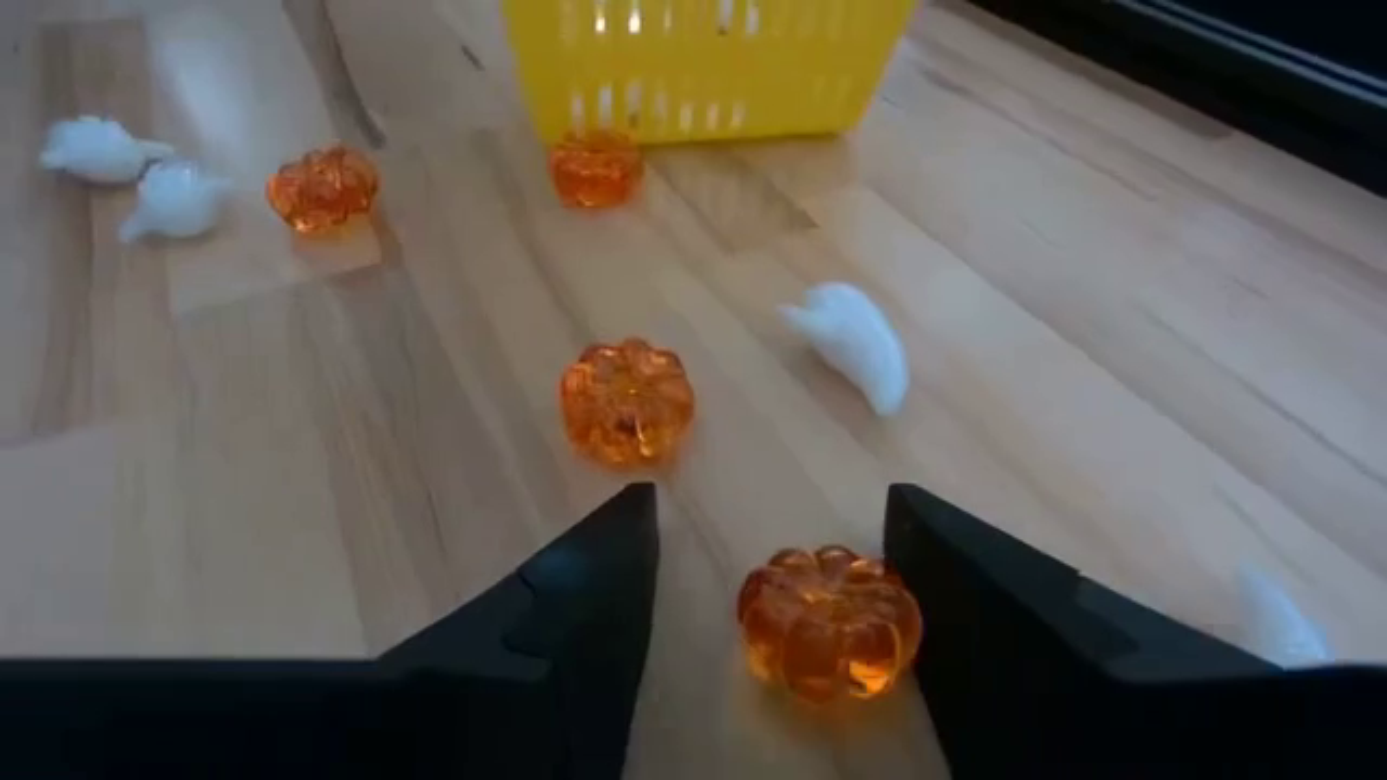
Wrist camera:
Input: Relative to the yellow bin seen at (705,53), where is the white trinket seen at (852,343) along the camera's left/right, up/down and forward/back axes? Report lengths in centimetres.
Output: Right 2.7 cm / down 7.7 cm / back 4.8 cm.
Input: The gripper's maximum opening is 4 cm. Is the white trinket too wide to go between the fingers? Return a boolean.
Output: False
